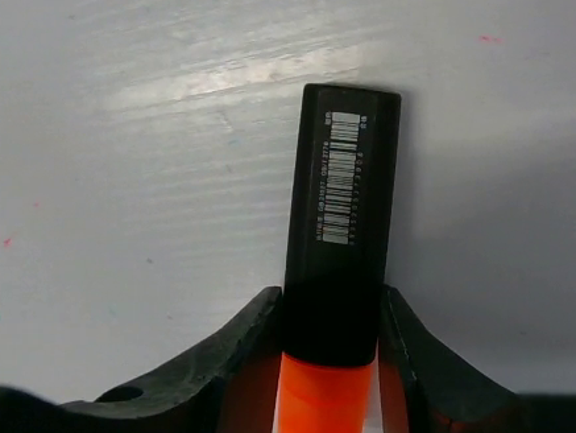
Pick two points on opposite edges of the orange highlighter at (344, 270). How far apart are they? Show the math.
True size ≈ 2.6 cm
Edge pixels: (286, 265), (384, 275)
Size in the image = sqrt((384 - 286)^2 + (275 - 265)^2) = 99 px
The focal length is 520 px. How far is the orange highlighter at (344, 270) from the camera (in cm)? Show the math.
Depth = focal length * true size / size in the image = 520 * 2.6 / 99 = 13.7 cm
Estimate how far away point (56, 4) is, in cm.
14.1
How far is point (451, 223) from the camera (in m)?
0.138
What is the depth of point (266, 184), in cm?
14.5
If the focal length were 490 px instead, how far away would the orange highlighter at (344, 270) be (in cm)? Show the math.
Depth = focal length * true size / size in the image = 490 * 2.6 / 99 = 12.9 cm
